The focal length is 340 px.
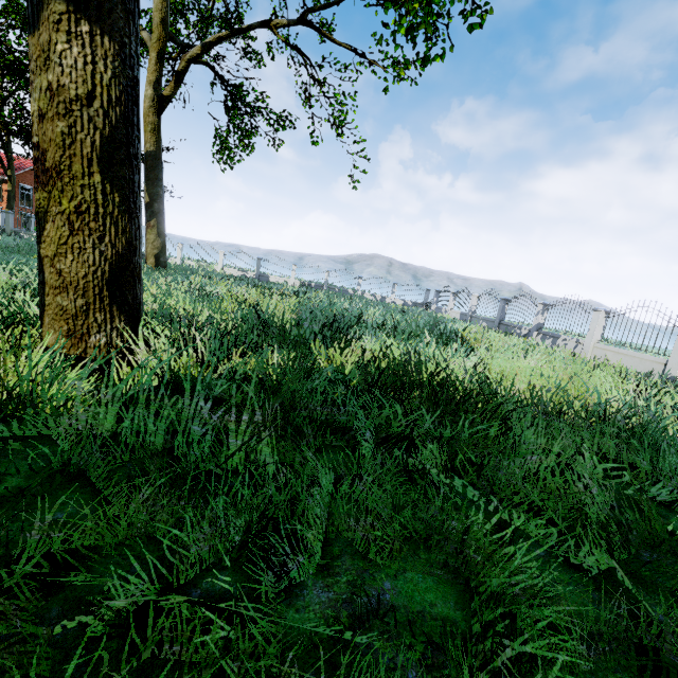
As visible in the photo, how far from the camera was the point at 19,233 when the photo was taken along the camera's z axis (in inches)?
1037

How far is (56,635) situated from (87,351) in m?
3.00

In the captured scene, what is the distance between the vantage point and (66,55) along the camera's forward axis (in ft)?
9.55

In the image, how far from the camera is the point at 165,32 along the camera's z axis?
59.7 ft

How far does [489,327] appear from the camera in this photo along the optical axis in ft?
66.0

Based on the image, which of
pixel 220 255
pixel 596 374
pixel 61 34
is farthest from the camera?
pixel 220 255

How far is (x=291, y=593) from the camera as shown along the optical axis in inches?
65.6

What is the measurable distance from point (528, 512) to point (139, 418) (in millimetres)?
3247

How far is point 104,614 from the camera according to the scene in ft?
4.45

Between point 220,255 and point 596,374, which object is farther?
point 220,255

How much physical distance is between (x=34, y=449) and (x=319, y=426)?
2.25 m

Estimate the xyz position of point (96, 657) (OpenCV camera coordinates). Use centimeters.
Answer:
(-83, 109, 116)

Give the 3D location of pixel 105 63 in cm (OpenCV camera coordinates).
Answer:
(-210, -248, 305)

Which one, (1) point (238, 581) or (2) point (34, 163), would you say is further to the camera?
(2) point (34, 163)

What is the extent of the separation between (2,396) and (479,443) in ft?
14.4

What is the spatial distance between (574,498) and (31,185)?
191ft

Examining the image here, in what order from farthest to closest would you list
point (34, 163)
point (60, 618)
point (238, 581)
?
point (34, 163)
point (238, 581)
point (60, 618)

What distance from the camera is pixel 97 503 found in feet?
6.59

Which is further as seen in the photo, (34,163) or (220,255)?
(220,255)

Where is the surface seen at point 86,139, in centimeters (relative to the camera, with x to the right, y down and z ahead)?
(-233, -184, 313)

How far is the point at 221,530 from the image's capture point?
198 centimetres

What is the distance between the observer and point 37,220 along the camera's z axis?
3326mm

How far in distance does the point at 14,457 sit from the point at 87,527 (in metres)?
0.96
